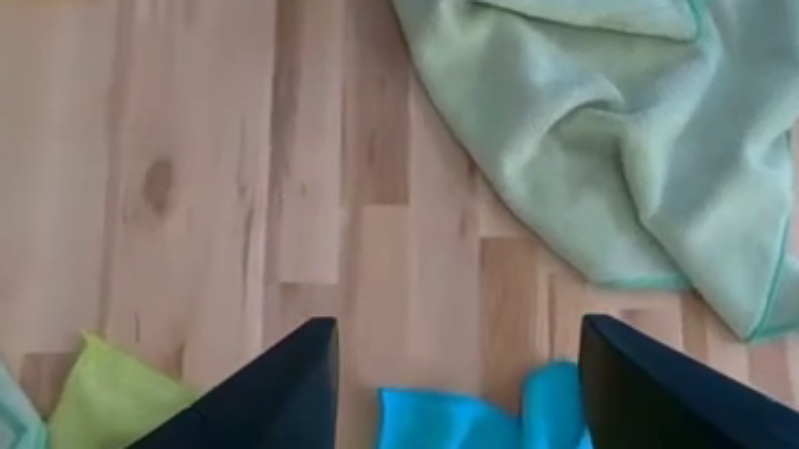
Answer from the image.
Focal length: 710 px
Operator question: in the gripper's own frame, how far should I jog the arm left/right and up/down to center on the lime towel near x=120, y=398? 165 millimetres left / 169 millimetres down
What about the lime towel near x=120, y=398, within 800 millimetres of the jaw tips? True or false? True
